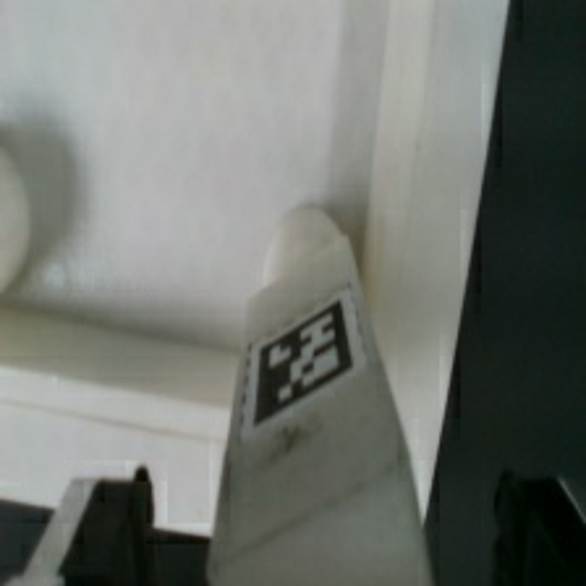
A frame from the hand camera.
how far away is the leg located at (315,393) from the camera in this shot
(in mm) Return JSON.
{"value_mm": 78}

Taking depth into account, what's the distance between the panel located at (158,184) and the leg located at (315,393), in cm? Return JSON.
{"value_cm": 9.0}

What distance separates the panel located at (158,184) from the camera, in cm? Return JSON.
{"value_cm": 14.4}

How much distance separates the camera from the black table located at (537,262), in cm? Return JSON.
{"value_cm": 15.8}

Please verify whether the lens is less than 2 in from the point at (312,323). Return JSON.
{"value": false}

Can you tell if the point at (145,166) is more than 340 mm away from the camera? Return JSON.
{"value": false}

